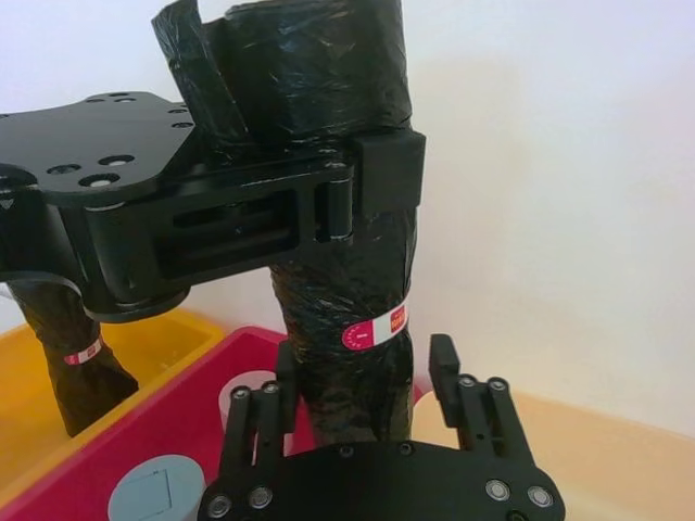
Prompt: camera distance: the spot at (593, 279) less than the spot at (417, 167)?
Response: no

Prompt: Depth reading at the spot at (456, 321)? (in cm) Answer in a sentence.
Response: The camera is separated from the spot at (456, 321) by 31.7 centimeters.

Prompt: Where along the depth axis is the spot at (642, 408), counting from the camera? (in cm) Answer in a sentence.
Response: The estimated depth of the spot at (642, 408) from the camera is 28.5 centimeters.

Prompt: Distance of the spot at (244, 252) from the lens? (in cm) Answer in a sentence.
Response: The z-distance from the camera to the spot at (244, 252) is 8.5 centimeters.

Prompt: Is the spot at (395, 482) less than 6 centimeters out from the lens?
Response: no

